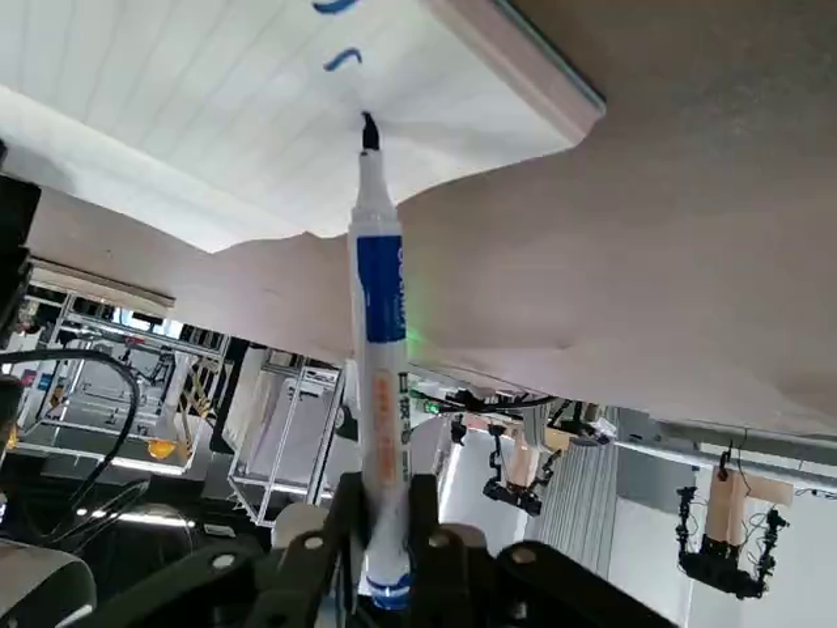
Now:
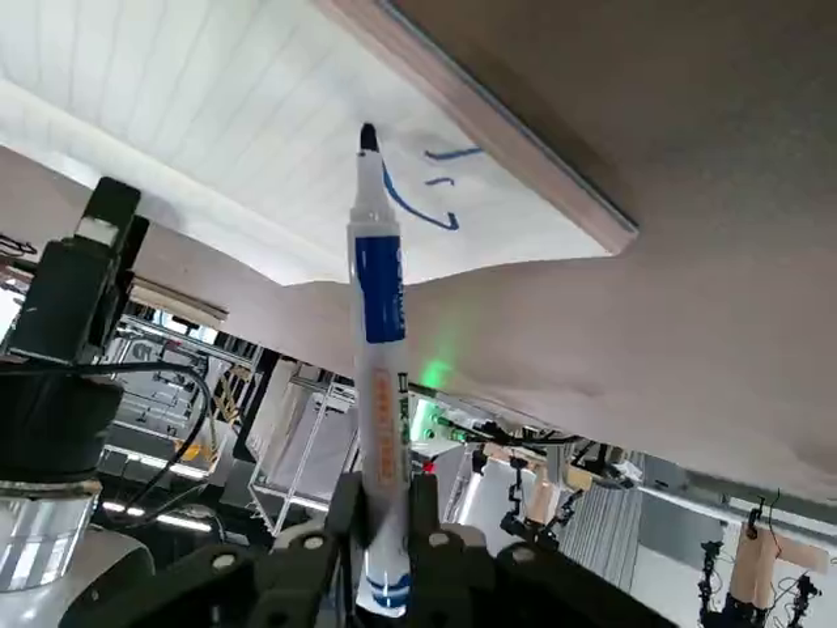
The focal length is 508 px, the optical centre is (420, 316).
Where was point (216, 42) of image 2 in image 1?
out of view
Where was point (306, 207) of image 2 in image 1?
[191, 128]
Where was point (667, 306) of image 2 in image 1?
[646, 225]
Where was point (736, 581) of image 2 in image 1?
[711, 522]
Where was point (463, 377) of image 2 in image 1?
[432, 346]
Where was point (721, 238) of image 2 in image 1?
[718, 107]
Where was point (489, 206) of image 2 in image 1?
[411, 83]
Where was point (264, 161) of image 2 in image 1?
[111, 55]
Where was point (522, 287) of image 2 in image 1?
[474, 220]
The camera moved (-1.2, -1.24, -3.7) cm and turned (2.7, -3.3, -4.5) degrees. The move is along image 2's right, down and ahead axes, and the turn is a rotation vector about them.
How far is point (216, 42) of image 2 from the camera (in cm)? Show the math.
Same point in image 1: out of view, so can't triangulate
Depth by eye ≈ 11.4 cm
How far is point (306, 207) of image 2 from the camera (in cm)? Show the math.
Same point in image 1: (191, 128)
Lens distortion: small
Without the rotation = (191, 128) rotated by (-2.7, 3.3, 4.5) degrees = (243, 143)
Parallax in y = 143 − 207 = -64 px
Pixels from centre = 143 − 316 = -173 px
Depth = (focal length × move down − pixels from centre × move ahead) ÷ parallax = (508 × (-1.24) − (-173) × (-3.7)) ÷ (-64) = (-629.92 − 640.1) ÷ (-64) = -1270.02 ÷ (-64) = 19.8 cm
